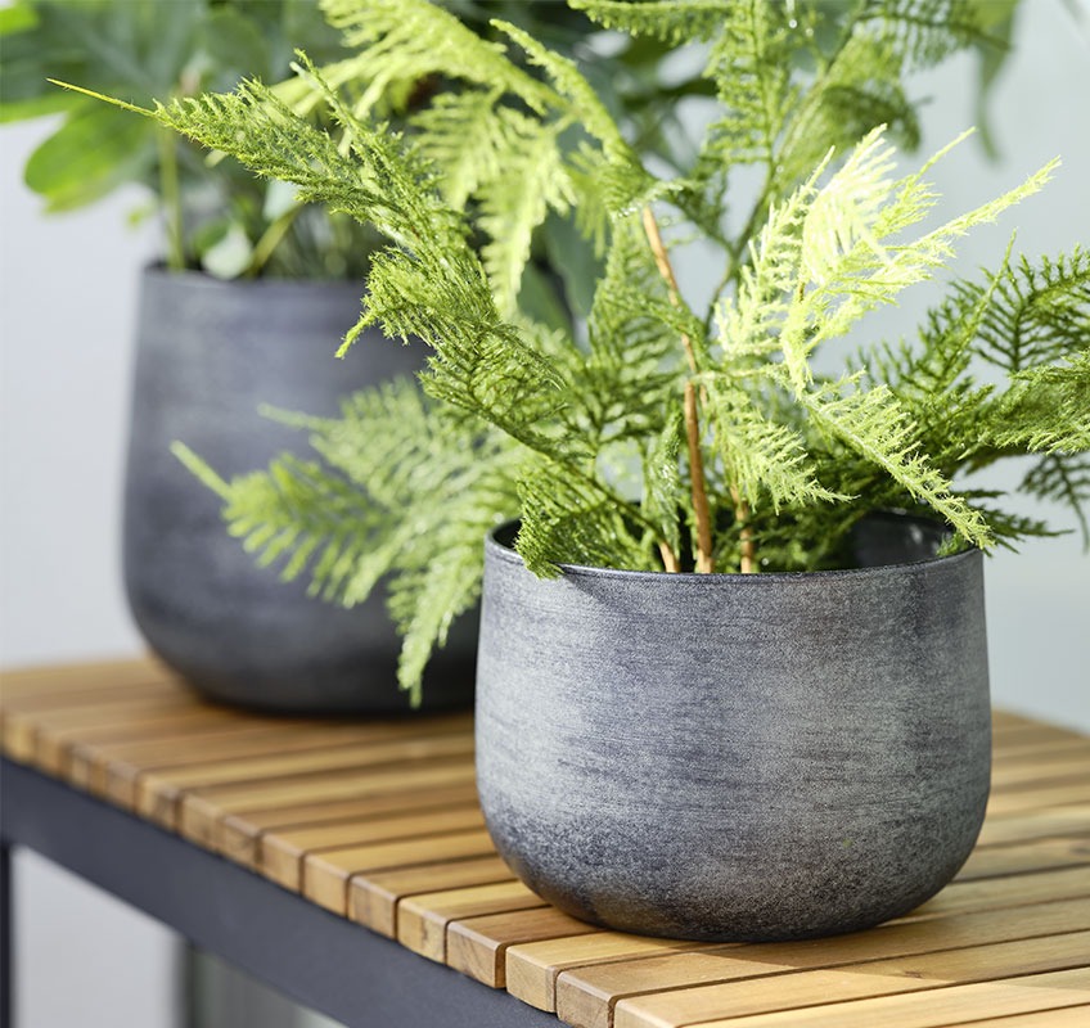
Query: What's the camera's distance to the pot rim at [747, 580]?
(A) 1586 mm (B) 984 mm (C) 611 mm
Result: (B) 984 mm
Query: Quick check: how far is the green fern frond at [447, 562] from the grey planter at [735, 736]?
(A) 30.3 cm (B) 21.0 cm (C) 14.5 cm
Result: (B) 21.0 cm
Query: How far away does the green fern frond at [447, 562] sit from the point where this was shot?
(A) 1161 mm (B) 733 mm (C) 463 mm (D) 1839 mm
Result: (A) 1161 mm
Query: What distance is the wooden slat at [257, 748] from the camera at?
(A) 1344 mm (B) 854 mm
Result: (A) 1344 mm
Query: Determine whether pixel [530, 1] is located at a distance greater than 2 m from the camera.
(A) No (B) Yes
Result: (A) No
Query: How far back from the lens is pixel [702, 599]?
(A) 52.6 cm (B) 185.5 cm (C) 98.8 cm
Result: (C) 98.8 cm
